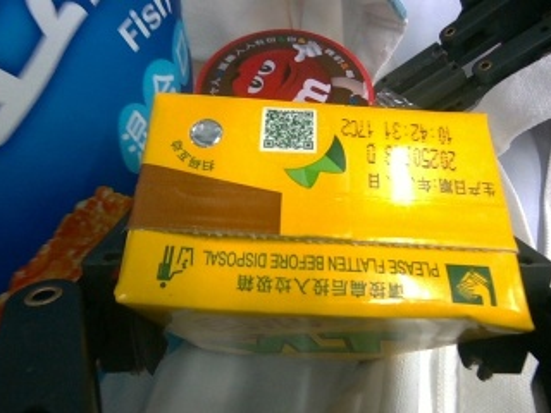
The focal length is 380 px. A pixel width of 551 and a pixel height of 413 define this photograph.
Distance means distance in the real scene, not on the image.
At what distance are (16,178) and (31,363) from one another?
0.03 metres

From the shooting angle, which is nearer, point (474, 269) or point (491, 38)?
point (474, 269)

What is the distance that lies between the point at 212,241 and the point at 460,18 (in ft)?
0.58

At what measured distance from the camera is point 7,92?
0.06 meters

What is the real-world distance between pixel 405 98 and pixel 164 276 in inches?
5.87

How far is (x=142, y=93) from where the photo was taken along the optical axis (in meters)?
0.08

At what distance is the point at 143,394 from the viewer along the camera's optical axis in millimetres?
155

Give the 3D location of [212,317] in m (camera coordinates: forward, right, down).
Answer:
(0.068, -0.012, 0.020)

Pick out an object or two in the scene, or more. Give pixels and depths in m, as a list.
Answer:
- yellow drink carton (321, 221): 0.070 m
- orange printed pack (61, 250): 0.073 m

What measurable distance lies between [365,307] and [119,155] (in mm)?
59

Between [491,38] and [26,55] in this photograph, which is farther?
[491,38]

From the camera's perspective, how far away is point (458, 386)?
15.2 cm

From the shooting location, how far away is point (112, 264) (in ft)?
0.23

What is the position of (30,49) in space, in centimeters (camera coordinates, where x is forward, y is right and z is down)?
(6.3, -4.3, -2.8)

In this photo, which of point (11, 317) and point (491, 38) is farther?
point (491, 38)

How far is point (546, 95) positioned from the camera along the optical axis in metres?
0.13

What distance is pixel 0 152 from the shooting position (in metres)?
0.06

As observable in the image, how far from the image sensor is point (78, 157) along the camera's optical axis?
7.6cm
